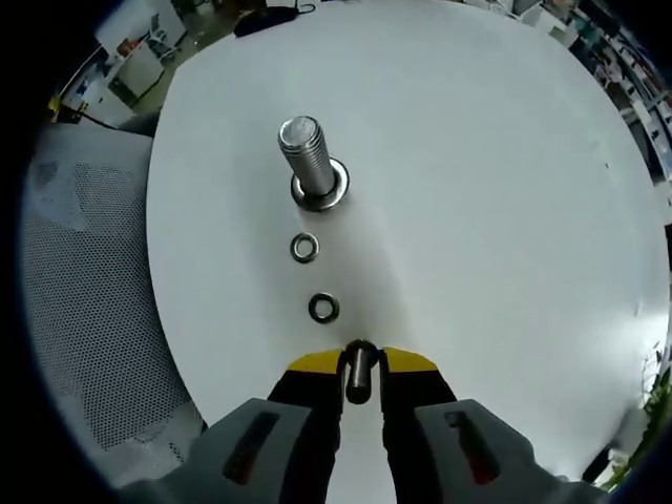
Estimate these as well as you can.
range pixel (413, 261) to the white table at (483, 210)	7 centimetres
farther object (pixel (294, 126) | the white table at (483, 210))	the white table at (483, 210)
camera depth of the threaded steel stud at (303, 158)	9 centimetres
pixel (361, 156) observed depth	15 centimetres
Euclidean distance pixel (290, 235) to the threaded steel stud at (303, 158)	7 centimetres
